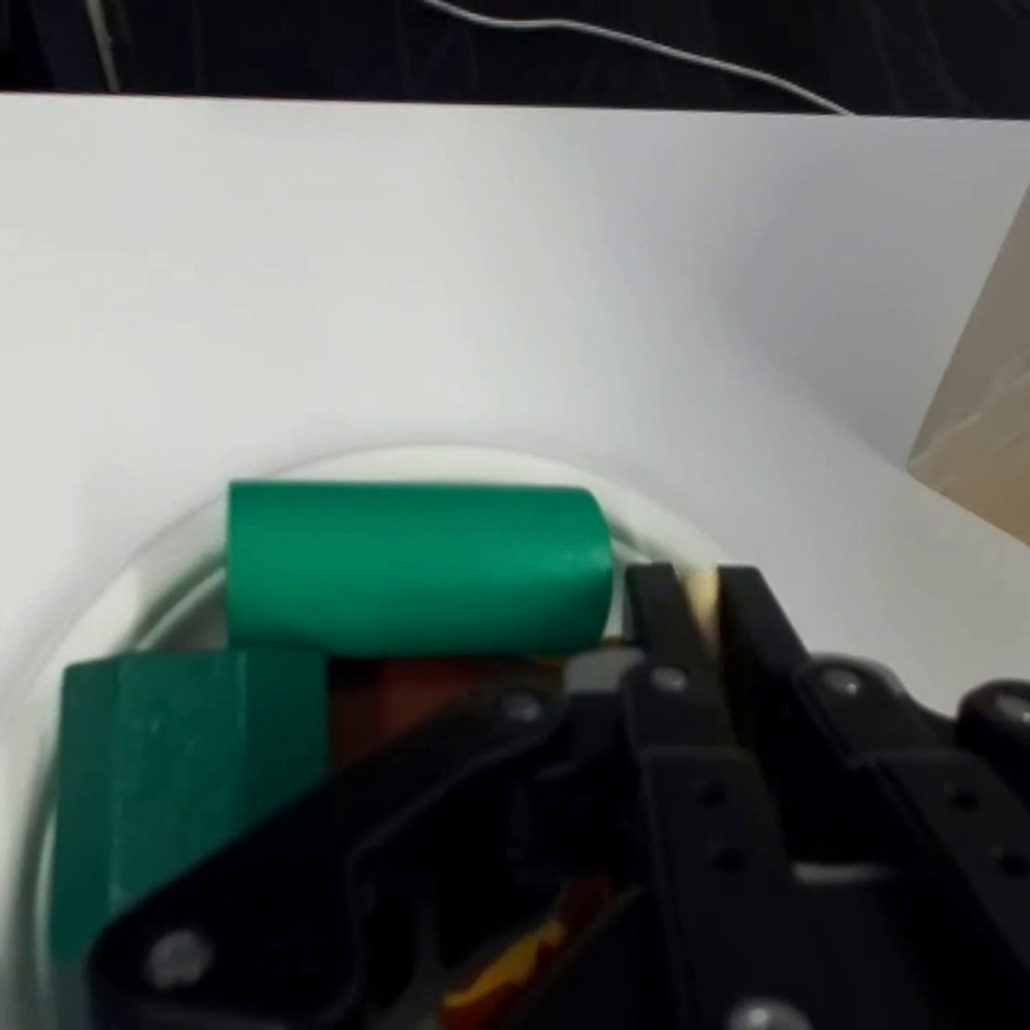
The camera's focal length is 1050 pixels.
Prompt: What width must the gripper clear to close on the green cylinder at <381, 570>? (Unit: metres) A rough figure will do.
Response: That'd be about 0.03m.

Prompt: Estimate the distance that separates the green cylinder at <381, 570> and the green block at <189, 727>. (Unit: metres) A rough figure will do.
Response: Estimated: 0.04m.

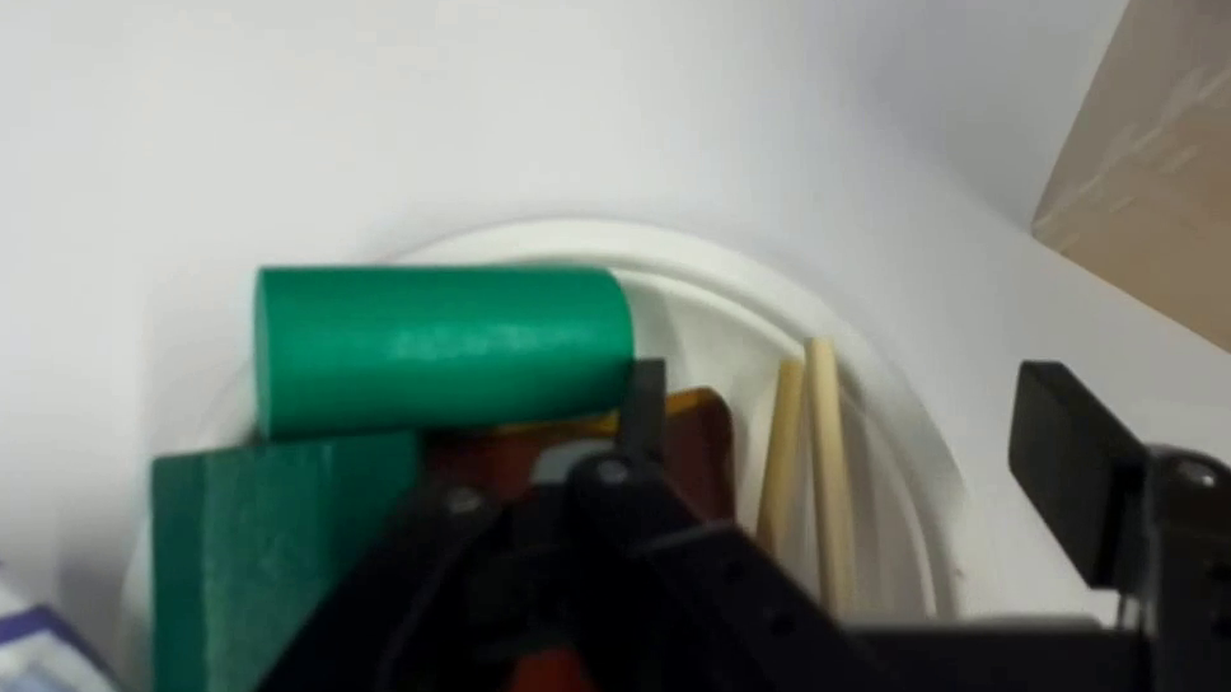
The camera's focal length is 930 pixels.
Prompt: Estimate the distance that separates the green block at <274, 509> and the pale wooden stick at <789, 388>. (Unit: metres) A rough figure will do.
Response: Estimated: 0.10m.

